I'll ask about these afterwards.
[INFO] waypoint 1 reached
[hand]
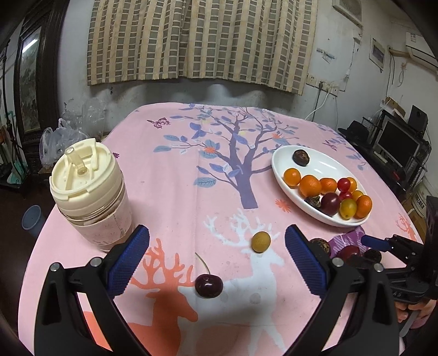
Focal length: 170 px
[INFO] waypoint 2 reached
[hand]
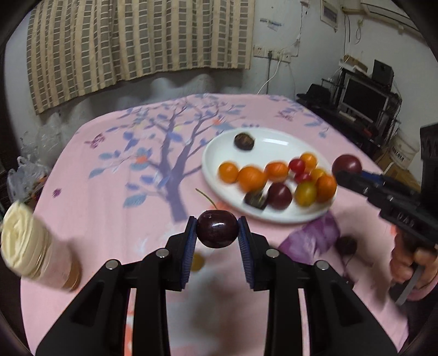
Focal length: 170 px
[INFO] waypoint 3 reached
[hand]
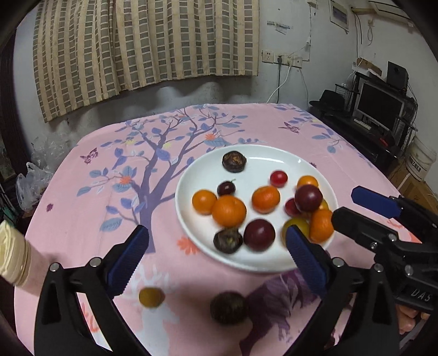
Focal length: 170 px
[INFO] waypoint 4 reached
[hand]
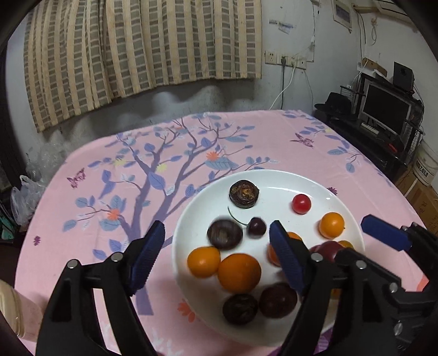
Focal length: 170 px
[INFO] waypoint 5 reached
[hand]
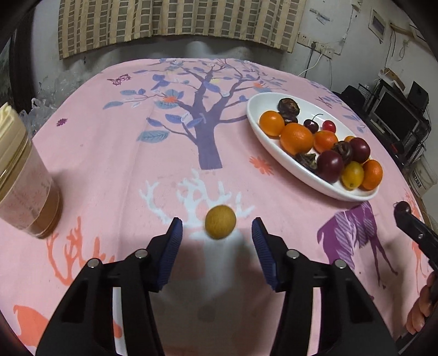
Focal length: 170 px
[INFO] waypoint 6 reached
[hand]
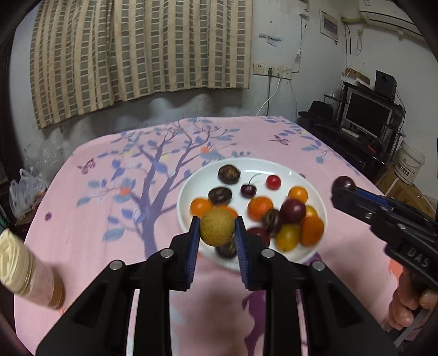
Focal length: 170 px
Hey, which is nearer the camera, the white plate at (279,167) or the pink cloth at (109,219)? The pink cloth
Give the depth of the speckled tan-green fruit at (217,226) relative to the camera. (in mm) Approximately 107 mm
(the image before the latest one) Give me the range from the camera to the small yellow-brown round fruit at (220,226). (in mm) Approximately 126 mm
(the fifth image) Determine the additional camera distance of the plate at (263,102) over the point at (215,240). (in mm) Approximately 131 mm
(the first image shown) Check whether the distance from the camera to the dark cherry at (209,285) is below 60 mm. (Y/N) N
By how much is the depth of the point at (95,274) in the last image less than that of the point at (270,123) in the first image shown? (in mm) 381 mm
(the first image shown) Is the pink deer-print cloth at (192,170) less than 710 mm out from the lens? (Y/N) Y
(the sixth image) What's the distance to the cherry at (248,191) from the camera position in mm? Approximately 303 mm
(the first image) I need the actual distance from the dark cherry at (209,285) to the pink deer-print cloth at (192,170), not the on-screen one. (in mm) Approximately 214 mm
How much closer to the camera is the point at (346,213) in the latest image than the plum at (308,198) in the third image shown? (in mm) 83 mm
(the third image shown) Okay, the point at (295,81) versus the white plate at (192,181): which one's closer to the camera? The white plate at (192,181)
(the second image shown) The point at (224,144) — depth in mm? Approximately 346 mm
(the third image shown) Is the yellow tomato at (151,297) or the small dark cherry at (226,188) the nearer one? The yellow tomato
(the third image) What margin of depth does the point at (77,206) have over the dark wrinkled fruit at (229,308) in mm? Approximately 115 mm
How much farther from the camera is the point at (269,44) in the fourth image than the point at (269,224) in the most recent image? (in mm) 524 mm
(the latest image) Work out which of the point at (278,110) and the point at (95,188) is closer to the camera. The point at (95,188)
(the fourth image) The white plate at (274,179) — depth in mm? Approximately 271 mm
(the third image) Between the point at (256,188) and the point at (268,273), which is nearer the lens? The point at (268,273)
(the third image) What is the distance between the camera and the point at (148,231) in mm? Approximately 227 mm
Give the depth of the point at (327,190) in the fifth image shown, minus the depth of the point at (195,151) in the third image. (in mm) -230 mm
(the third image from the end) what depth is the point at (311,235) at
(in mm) Approximately 207 mm
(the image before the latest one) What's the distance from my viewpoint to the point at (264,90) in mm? Approximately 355 mm
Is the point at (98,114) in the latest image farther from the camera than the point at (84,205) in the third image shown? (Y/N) Y
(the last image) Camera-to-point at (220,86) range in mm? Approximately 819 mm
